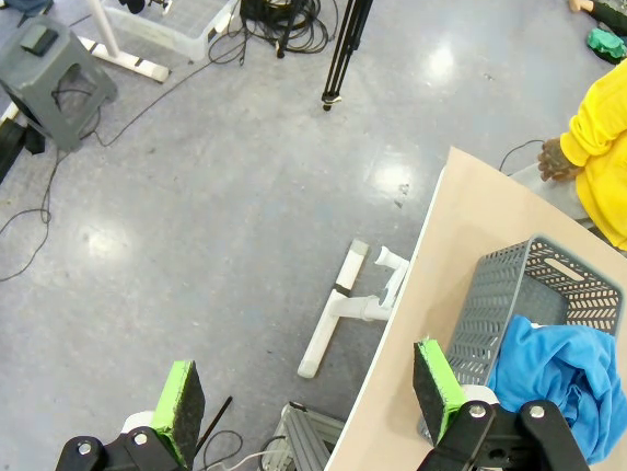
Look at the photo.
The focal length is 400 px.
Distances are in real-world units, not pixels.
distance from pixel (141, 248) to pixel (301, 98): 82.9 centimeters
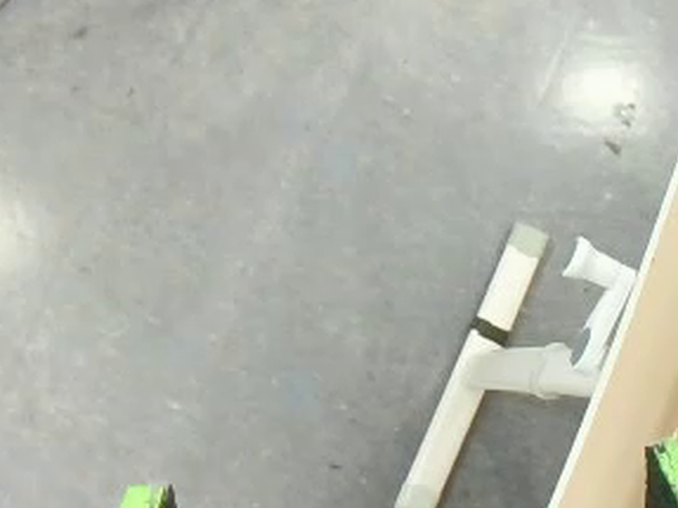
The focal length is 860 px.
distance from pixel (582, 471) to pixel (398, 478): 88.6 centimeters
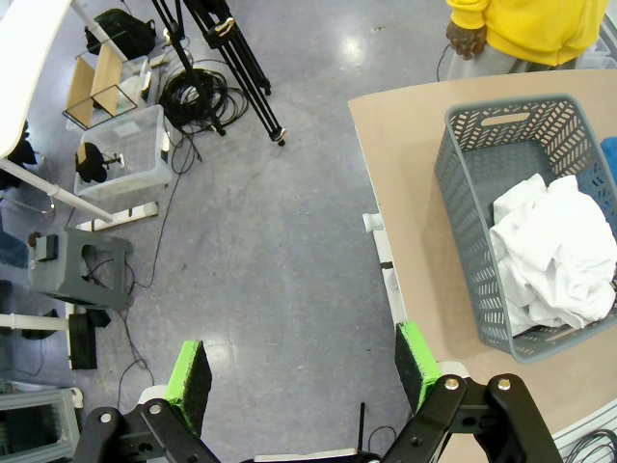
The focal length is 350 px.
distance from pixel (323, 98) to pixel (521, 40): 106.0 centimeters
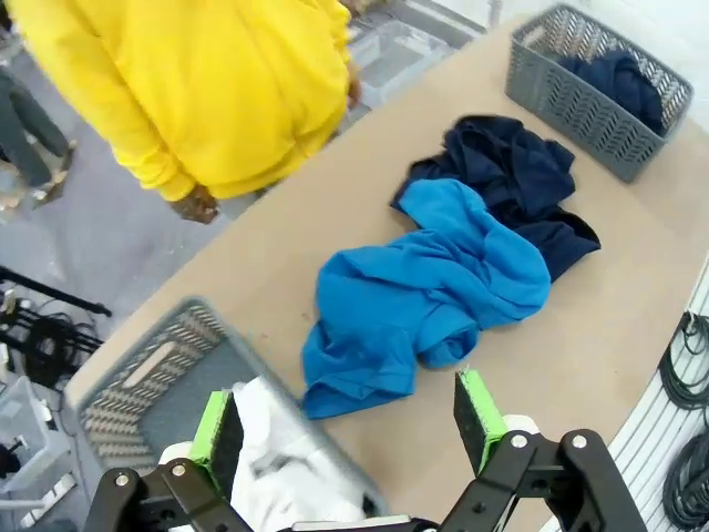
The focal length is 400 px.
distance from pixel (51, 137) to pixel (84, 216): 57.2 centimeters
